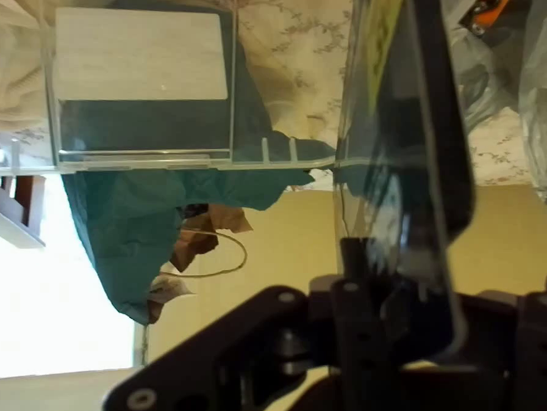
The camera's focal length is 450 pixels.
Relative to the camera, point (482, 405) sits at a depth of 7.8cm.
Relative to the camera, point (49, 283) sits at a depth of 131.0cm.
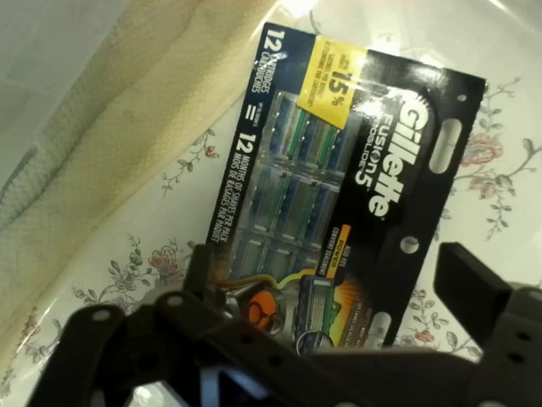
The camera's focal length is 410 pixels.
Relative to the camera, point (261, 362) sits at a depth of 8.3cm.
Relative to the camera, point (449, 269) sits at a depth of 15.2cm.
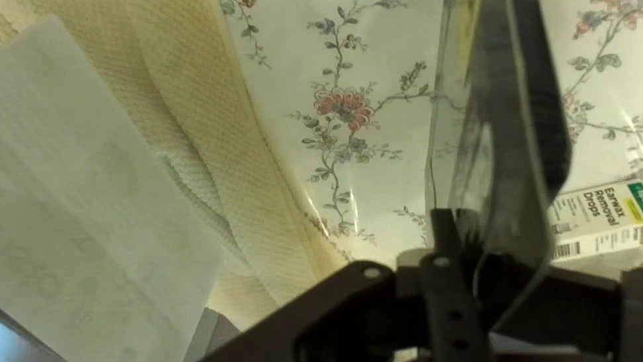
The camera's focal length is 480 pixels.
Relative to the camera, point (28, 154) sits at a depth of 19.0cm.
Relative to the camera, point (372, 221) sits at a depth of 41.5cm.
